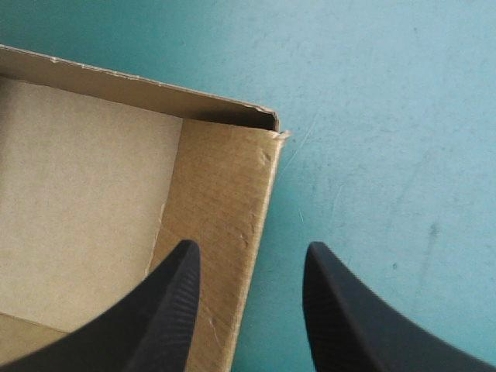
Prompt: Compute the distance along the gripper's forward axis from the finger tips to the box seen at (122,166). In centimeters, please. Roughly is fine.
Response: 17

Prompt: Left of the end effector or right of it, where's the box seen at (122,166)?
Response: left

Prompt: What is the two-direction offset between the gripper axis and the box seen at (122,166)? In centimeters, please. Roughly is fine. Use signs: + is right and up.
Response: -9, -3

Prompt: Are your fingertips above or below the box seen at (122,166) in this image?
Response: below

